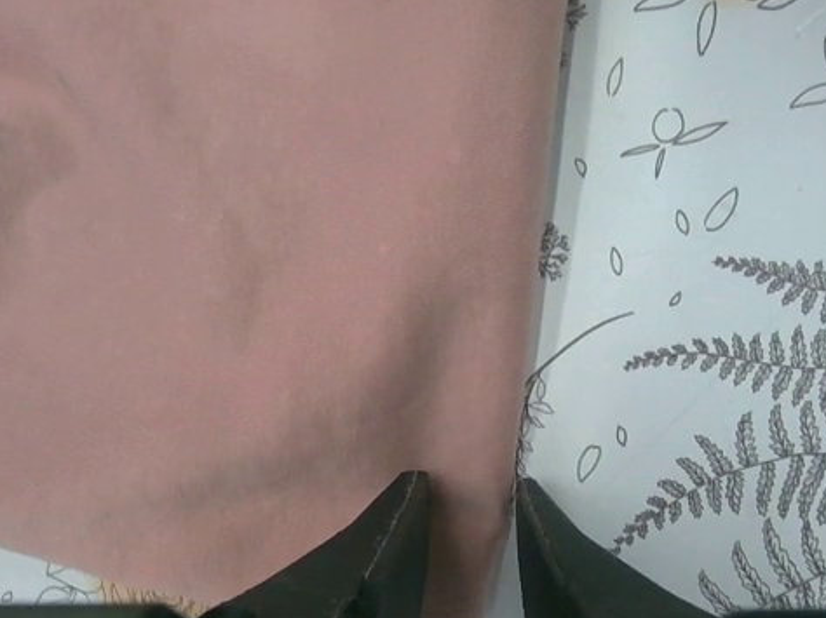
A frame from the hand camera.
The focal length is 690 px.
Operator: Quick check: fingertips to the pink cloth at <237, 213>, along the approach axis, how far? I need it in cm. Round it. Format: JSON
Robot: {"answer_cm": 5}
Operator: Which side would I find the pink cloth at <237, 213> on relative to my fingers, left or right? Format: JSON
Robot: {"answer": "left"}
